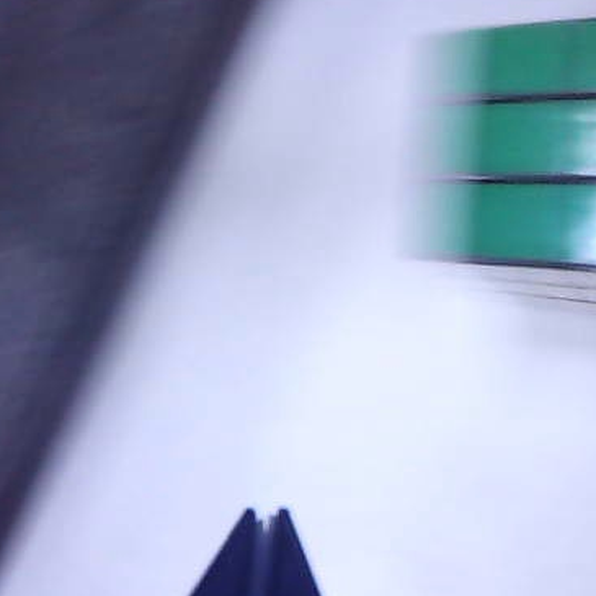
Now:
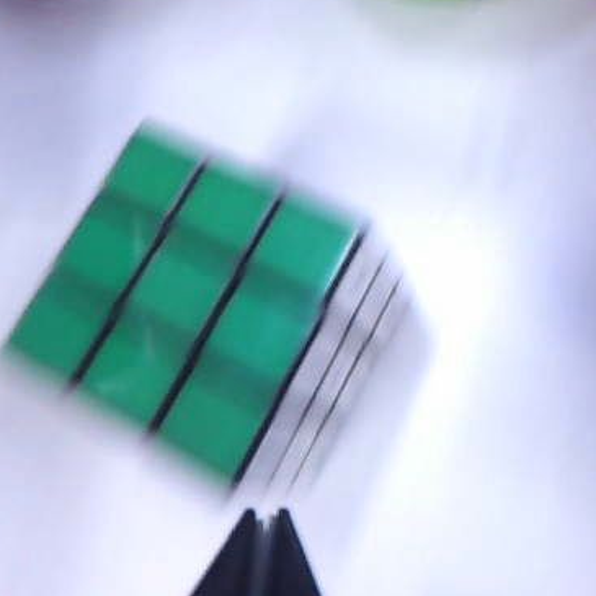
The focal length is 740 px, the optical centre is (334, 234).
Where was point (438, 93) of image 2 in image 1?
out of view
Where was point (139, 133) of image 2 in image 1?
moved
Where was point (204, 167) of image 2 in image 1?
moved
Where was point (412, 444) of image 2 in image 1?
out of view
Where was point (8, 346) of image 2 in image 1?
moved
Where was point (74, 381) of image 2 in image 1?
moved
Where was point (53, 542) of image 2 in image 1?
[552, 382]
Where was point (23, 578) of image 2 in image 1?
[519, 408]
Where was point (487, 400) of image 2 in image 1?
out of view
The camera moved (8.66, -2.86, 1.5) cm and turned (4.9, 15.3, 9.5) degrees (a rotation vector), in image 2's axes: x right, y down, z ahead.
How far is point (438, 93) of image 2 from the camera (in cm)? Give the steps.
Match in image 1: out of view, so can't triangulate
Depth by eye ≈ 20.9 cm
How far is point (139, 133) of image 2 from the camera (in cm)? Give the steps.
Match in image 1: it moved, so can't triangulate
Depth by eye ≈ 16.0 cm
